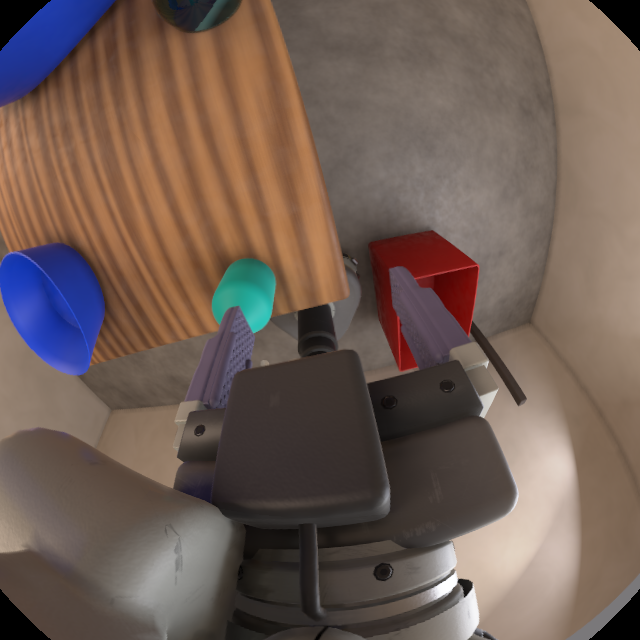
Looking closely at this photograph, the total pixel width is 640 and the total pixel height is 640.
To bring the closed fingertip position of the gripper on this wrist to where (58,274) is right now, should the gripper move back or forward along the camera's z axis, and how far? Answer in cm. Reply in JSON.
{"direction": "forward", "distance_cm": 12.2}

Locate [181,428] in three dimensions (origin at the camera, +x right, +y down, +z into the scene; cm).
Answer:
(-5.7, 4.4, 8.6)

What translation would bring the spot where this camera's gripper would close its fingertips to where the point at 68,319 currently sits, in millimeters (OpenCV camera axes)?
(-705, 8, 298)

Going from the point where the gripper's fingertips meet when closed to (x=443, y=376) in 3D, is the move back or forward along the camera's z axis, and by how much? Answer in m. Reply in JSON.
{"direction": "back", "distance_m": 0.091}

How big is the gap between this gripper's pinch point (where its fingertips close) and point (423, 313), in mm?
71

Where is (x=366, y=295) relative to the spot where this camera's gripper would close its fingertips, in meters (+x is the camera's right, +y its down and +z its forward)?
(0.281, -0.137, 1.332)

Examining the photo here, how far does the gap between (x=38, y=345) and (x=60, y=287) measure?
325mm

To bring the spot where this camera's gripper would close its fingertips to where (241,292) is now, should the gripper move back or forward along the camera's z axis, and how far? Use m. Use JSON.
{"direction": "forward", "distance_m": 0.194}

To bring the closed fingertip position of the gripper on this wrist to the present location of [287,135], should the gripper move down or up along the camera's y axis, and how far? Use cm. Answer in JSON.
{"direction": "up", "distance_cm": 27.3}

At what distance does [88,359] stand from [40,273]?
0.971 ft

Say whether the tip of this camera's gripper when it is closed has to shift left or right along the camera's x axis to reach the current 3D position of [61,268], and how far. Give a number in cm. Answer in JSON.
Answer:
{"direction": "left", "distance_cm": 49.5}

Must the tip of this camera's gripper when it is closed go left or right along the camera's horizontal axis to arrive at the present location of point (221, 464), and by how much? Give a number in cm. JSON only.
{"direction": "left", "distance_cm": 1.7}

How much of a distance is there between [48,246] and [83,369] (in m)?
0.296

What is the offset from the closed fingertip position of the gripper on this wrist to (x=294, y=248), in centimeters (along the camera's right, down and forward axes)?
(-4.3, -11.7, 27.3)

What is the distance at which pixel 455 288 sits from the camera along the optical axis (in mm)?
1176

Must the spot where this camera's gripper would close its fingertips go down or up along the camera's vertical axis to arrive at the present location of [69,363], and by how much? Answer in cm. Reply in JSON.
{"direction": "down", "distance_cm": 12.2}

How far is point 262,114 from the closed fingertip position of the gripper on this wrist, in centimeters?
33.9

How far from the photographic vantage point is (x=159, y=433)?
1.819 m

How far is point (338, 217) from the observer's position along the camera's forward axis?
1.193 meters

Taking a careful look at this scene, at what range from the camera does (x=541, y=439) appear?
1036mm
